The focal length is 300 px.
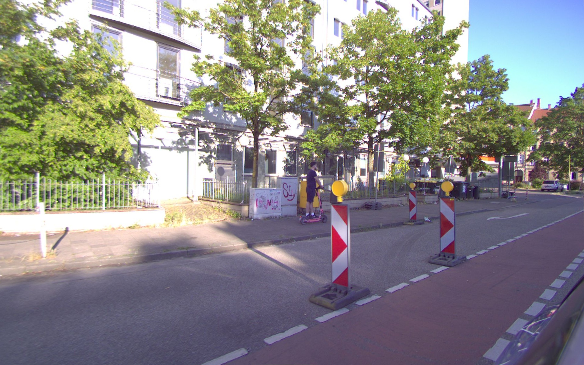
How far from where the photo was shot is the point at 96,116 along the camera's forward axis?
27.1ft

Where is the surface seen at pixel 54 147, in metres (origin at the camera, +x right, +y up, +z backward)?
(-5.89, 0.77, -7.63)

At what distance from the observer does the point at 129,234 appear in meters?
7.23

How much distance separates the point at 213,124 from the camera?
15009 millimetres

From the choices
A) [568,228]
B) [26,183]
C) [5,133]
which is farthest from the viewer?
[568,228]

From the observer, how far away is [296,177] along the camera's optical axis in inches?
438

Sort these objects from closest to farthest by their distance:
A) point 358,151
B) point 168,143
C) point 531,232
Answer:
point 531,232 → point 168,143 → point 358,151

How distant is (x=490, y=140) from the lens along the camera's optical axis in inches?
927

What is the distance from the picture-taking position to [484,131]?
21669mm

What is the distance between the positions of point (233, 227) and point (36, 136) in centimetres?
638

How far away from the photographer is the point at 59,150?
7.90 metres

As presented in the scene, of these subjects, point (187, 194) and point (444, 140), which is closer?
point (187, 194)

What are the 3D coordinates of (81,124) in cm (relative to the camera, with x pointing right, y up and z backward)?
(-545, 139, -796)

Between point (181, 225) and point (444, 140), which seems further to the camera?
point (444, 140)

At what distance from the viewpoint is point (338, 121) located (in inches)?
768

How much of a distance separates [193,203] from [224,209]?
1748 millimetres

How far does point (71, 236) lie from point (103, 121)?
331cm

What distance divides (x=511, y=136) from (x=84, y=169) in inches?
1062

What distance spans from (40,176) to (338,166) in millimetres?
17588

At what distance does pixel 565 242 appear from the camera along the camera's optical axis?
24.0ft

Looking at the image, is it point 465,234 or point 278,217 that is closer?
point 465,234

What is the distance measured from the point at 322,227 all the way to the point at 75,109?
24.2 ft

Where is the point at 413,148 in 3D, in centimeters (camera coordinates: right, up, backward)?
(1243, 287, -2982)
